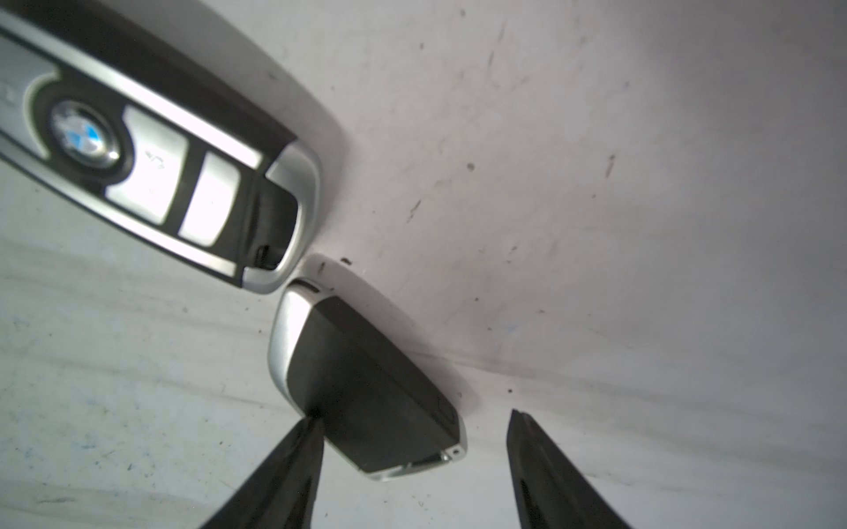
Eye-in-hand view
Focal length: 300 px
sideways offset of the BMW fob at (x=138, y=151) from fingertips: Left: 5 centimeters
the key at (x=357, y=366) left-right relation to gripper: Left
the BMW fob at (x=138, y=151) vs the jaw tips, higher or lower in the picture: Higher
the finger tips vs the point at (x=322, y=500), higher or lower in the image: Higher
